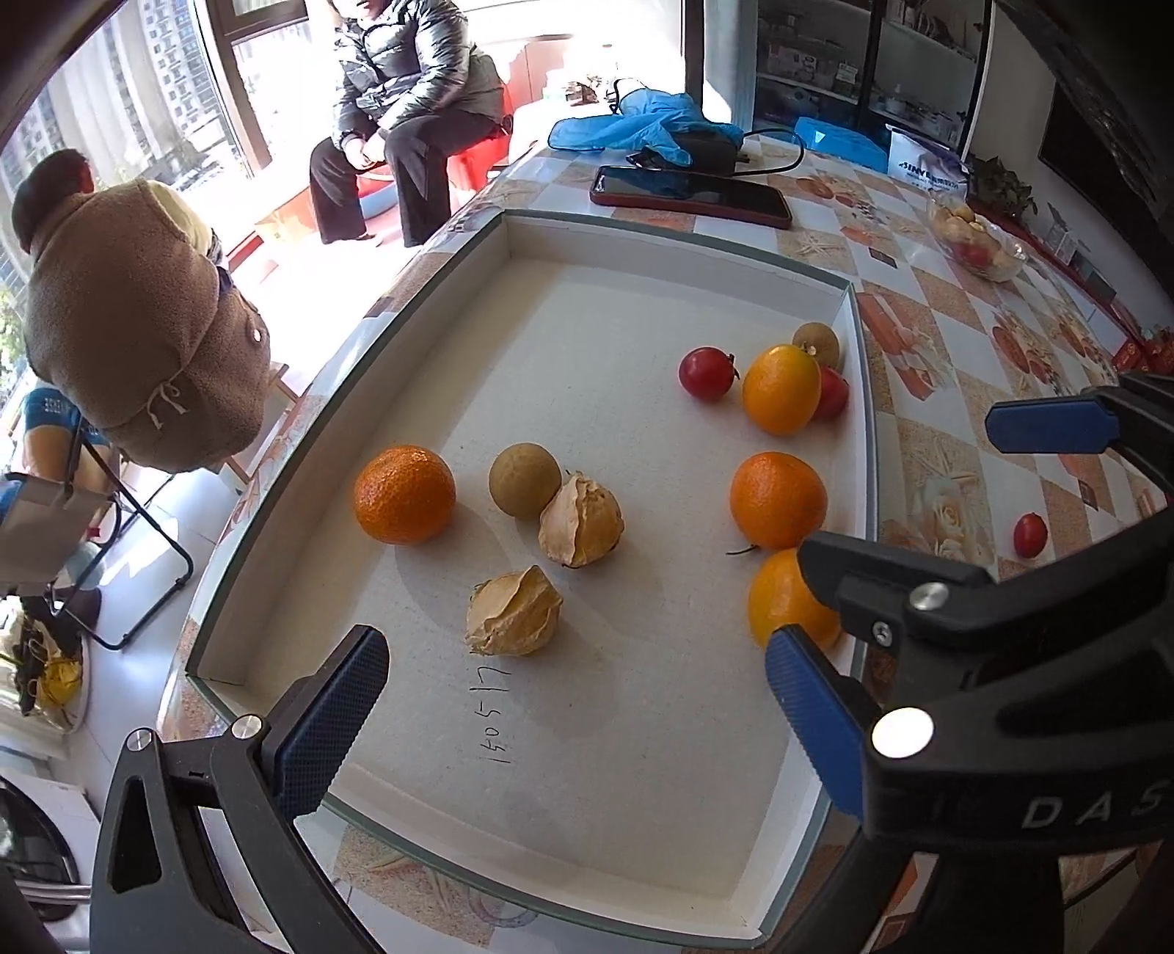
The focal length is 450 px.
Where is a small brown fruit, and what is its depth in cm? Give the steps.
Location: (580, 528)
Opposite edges: (554, 561), (608, 491)
Size in the image = sqrt((608 - 554)^2 + (561 - 491)^2) = 88 px
Real size: about 2.9 cm
Distance = focal length * real size / size in the image = 450 * 2.9 / 88 = 14.8 cm
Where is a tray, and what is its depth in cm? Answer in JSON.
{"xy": [646, 796], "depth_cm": 12.0}
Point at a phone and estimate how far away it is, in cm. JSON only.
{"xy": [666, 190], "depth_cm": 28.9}
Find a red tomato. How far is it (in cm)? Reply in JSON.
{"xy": [706, 372], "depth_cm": 17.7}
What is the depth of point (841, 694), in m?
0.066
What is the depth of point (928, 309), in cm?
23.2
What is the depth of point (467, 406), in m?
0.196
